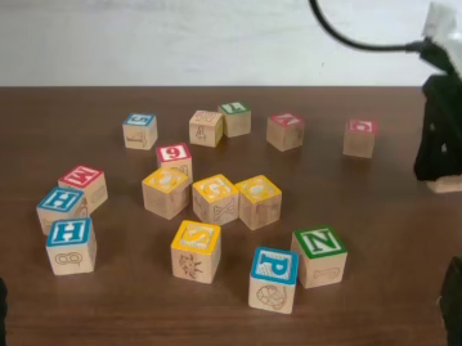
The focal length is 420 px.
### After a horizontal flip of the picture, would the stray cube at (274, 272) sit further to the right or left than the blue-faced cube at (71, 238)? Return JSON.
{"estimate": "left"}

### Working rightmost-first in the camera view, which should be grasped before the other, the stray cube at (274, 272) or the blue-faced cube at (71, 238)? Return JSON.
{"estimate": "the stray cube"}

